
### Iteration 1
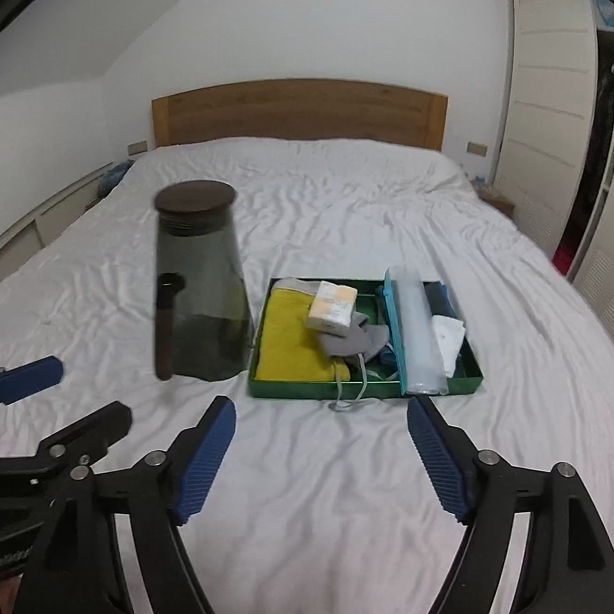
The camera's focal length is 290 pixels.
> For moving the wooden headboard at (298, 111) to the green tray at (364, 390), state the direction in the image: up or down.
down

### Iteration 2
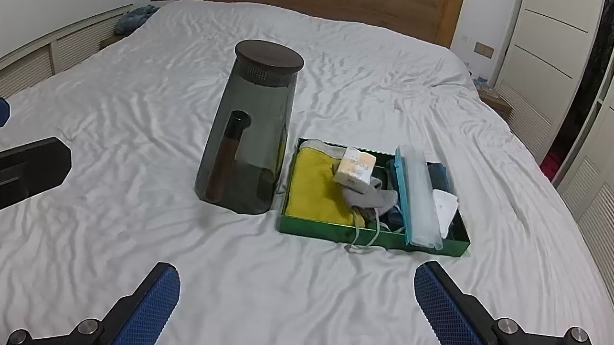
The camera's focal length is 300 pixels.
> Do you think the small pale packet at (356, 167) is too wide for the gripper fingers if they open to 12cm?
no
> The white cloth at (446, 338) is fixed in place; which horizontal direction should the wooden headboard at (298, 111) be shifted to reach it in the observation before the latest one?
right
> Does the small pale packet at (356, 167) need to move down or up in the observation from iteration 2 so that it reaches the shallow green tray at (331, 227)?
down
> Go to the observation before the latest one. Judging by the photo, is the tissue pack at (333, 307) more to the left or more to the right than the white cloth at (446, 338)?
left
